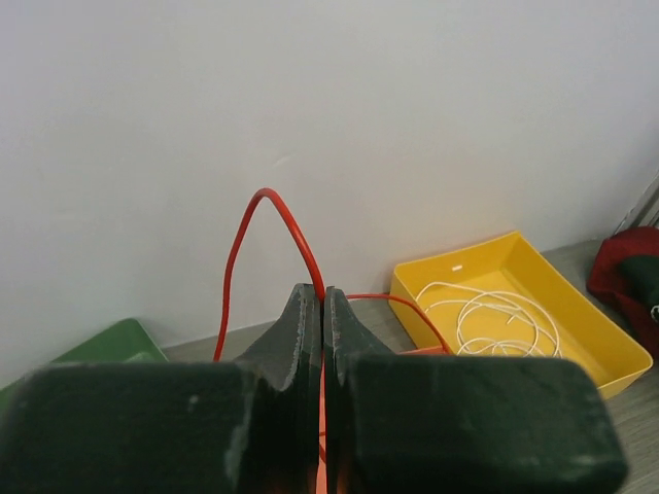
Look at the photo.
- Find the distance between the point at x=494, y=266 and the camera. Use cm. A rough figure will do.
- 53 cm
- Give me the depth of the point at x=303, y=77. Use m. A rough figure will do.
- 0.29 m
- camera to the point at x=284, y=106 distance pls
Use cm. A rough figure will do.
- 30 cm
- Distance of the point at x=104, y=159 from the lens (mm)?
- 285 mm
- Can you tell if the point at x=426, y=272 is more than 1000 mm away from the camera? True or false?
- false
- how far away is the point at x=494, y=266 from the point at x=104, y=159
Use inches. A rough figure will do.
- 18 in
